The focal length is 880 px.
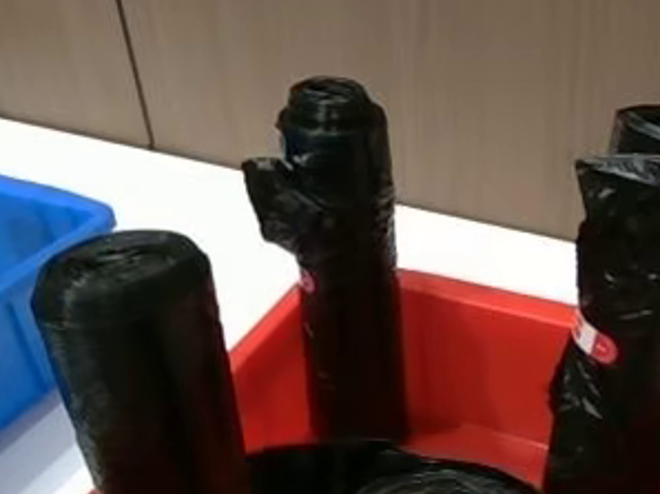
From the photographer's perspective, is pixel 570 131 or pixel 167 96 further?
pixel 167 96

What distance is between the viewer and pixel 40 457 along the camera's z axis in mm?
404

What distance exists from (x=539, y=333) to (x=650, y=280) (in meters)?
0.09

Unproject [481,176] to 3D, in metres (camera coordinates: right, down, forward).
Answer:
(0.094, -0.043, 0.537)

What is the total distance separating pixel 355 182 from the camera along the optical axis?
1.021ft

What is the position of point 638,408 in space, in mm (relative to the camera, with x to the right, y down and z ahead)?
(106, 55, 290)

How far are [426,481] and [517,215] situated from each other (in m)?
0.41

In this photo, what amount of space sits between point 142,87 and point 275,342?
36.0 cm

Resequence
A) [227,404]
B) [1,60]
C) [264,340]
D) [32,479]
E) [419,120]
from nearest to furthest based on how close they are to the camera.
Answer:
[227,404]
[264,340]
[32,479]
[419,120]
[1,60]

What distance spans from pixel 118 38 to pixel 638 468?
0.49 m

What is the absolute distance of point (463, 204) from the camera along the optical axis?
55.6 cm

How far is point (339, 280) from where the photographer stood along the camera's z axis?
0.33 metres

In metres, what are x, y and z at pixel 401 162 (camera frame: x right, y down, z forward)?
(0.047, -0.054, 0.564)

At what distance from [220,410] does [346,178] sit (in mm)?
104

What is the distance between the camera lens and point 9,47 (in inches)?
28.14

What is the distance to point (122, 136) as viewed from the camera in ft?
2.28

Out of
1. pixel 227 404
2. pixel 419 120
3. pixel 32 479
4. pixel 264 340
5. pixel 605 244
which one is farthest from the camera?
pixel 419 120

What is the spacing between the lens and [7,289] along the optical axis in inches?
15.78

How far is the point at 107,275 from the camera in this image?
21.8 cm

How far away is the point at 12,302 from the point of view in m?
0.41

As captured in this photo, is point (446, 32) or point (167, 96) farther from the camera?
point (167, 96)

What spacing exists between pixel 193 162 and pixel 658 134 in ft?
1.47

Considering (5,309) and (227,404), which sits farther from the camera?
(5,309)
